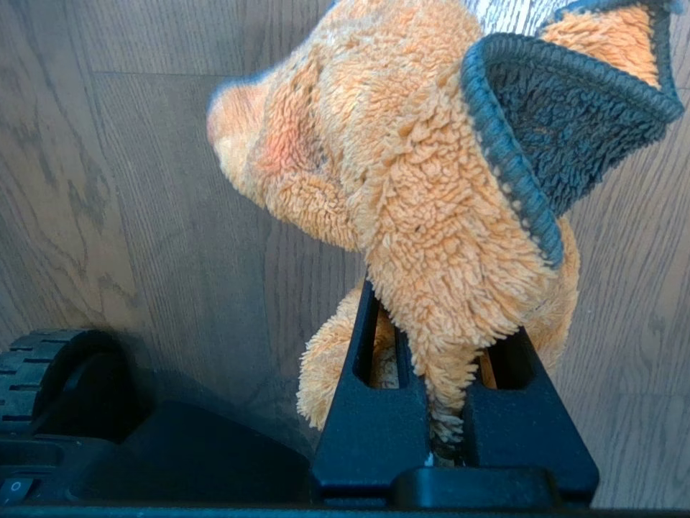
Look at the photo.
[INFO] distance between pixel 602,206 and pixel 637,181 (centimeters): 3.3
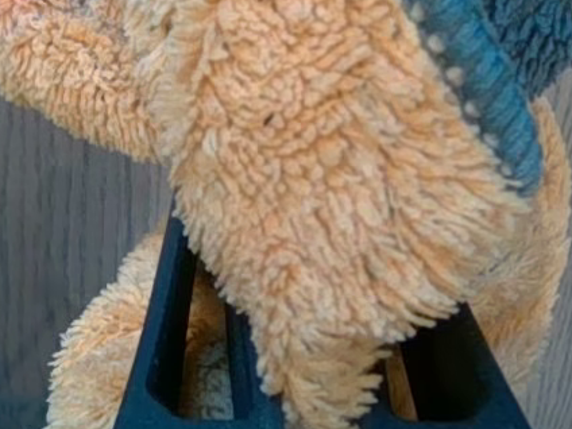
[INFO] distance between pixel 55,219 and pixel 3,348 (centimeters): 9.0
